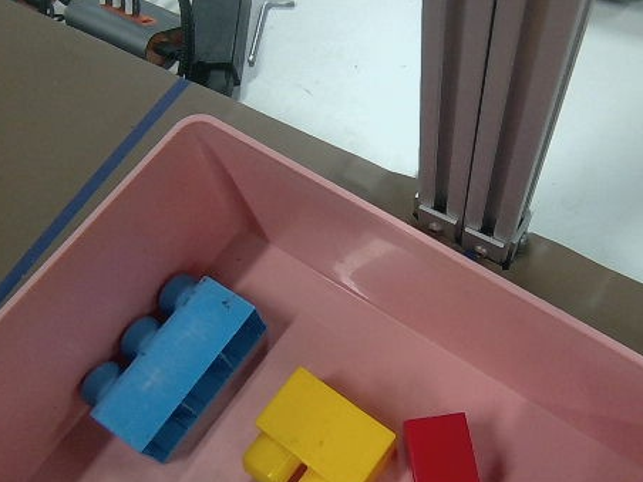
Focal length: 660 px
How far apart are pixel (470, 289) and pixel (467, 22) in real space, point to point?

11.5 cm

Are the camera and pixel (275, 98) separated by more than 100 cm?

no

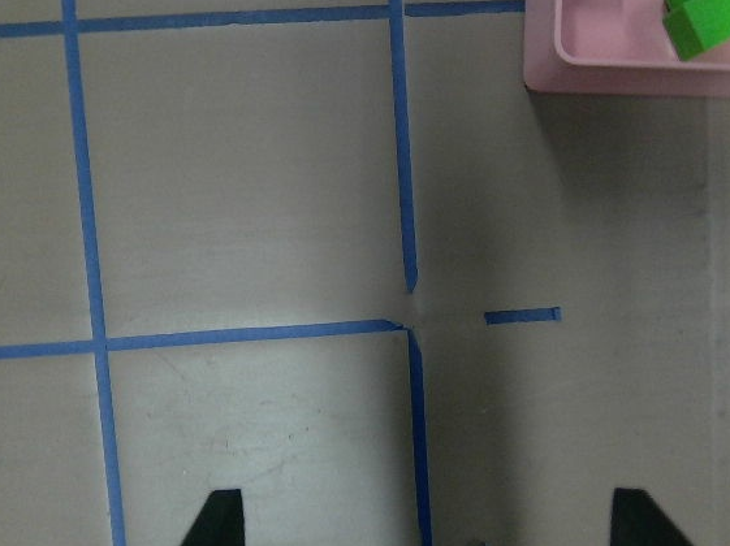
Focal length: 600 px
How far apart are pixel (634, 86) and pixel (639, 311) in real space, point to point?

17.1 cm

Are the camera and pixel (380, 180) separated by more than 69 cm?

no

